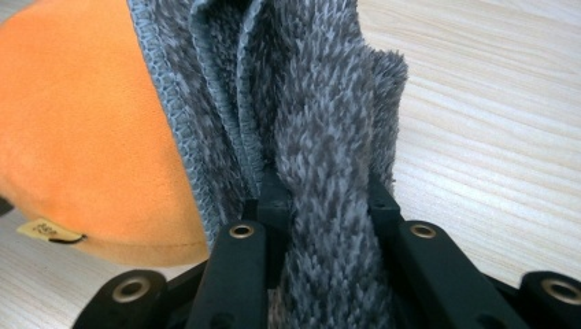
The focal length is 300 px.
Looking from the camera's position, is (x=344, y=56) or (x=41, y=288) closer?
(x=344, y=56)

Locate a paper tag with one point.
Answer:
[52,230]

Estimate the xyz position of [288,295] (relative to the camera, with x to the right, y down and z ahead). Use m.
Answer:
(0.000, 0.031, 0.071)

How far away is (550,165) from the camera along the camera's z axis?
0.183 m

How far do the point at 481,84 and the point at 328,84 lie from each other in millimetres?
187

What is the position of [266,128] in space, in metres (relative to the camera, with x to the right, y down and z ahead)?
(-0.007, -0.011, 0.094)

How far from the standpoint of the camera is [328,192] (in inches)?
2.86

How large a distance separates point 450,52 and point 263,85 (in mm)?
195

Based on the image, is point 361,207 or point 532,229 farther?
point 532,229

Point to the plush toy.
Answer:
(82, 137)

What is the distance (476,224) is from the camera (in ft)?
0.554

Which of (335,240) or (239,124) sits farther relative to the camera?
(239,124)

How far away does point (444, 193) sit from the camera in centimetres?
17.7

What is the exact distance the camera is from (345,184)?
2.87 inches

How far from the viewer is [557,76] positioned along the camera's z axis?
0.697 feet

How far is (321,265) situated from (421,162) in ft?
0.465

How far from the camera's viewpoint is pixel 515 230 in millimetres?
166

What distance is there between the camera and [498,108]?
202mm

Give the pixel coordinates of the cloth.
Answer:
(322, 124)

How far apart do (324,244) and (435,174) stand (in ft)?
0.459
